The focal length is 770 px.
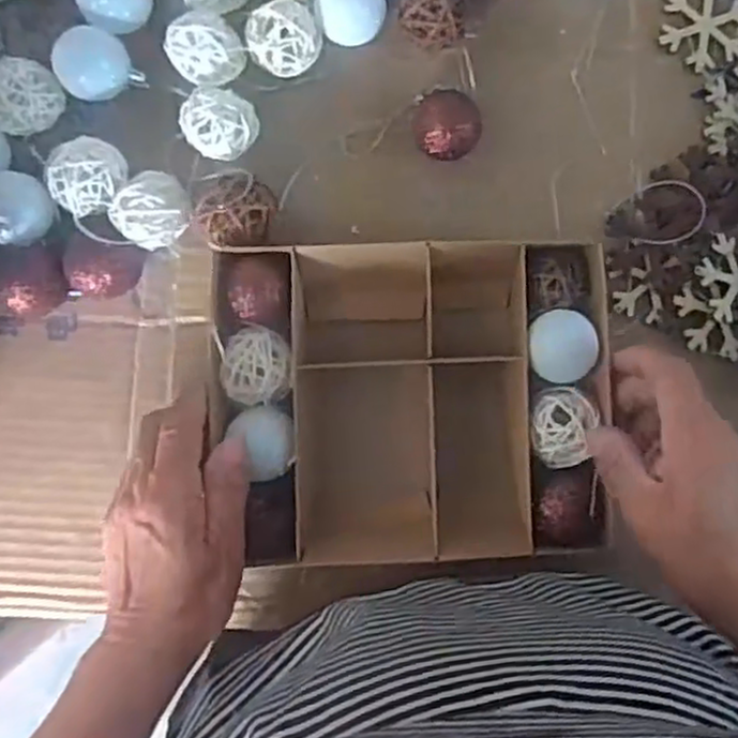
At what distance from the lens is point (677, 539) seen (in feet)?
1.105

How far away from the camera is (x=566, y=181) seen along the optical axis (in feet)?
1.411

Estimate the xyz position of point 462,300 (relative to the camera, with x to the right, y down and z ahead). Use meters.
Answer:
(0.052, -0.038, 0.421)

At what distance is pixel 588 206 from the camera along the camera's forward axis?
43.0 cm

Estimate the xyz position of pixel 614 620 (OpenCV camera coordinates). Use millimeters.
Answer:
(104, 106, 325)

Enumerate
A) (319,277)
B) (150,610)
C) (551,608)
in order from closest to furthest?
(551,608), (150,610), (319,277)

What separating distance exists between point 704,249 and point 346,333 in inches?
8.29

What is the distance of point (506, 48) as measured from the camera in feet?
1.396

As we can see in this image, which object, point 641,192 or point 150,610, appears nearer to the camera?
point 150,610

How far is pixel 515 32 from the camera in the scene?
1.390 feet

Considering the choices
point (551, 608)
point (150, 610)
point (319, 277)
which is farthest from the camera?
point (319, 277)

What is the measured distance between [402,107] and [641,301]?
0.177m

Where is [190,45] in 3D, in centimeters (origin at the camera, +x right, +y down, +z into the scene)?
(-9.2, -16.8, 40.1)

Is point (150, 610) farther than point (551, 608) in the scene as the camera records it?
Yes

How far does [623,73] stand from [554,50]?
0.044m

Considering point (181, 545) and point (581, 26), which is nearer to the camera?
point (181, 545)

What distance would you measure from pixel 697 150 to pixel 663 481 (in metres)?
0.204

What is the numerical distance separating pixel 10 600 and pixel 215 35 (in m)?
0.325

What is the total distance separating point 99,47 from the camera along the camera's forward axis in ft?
1.382

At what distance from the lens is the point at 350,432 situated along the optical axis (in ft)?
1.431

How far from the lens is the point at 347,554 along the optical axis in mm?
431

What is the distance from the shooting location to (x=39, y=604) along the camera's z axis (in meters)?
0.457

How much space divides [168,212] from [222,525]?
0.535 ft
